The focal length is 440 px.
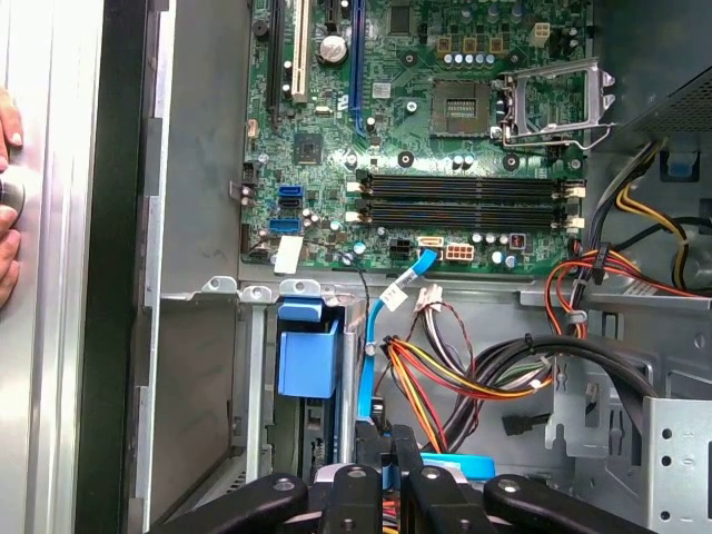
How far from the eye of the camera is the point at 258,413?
0.598ft

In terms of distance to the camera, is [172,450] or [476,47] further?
[476,47]

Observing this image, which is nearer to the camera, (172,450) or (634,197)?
(172,450)

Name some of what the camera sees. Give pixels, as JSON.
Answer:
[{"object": "thin blue cable", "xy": [384, 306]}]

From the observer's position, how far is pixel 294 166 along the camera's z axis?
12.70 inches

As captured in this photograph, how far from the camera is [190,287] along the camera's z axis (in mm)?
258

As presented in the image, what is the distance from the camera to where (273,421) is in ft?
0.602

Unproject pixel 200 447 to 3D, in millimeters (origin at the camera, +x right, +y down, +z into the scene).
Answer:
(-95, 107, 267)

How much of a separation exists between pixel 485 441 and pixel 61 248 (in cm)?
36.7

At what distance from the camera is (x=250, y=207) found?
32.3 cm

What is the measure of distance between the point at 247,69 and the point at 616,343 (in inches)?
12.37

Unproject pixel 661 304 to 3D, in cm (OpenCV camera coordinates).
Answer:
(14.2, 1.5, 20.2)

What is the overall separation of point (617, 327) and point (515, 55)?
199 millimetres

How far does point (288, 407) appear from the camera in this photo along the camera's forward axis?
0.182 meters

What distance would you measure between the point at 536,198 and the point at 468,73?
0.102 metres

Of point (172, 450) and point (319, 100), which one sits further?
point (319, 100)

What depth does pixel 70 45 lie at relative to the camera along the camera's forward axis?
35.9cm

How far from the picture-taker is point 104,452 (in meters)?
0.167
